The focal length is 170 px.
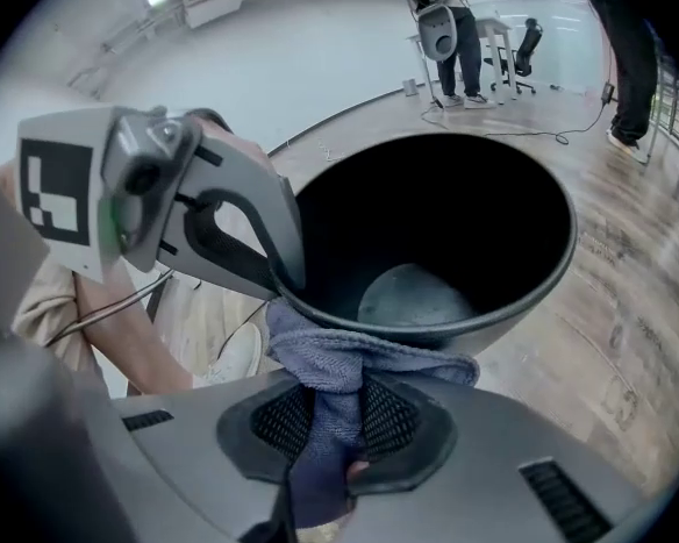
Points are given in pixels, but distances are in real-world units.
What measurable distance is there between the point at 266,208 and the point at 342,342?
8.5 cm

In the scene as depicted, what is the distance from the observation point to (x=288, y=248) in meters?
0.11

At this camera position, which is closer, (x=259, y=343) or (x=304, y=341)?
(x=304, y=341)

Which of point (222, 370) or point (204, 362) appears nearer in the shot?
point (222, 370)

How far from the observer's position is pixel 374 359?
86mm

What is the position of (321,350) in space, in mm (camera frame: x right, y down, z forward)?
(-9, 39, 82)

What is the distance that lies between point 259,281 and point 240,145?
0.09 metres

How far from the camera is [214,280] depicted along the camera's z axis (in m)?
0.11

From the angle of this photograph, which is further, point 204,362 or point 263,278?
point 204,362

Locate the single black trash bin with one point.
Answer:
[435,202]

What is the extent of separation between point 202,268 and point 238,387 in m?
0.09

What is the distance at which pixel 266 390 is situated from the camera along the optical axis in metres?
0.06

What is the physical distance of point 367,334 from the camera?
8.2 centimetres

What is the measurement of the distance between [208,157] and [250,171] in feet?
0.08

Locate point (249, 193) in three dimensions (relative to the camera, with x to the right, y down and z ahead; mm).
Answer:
(-50, -44, 88)

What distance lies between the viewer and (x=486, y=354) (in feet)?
0.67

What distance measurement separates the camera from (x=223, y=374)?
28.3cm

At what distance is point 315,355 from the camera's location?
0.267 feet
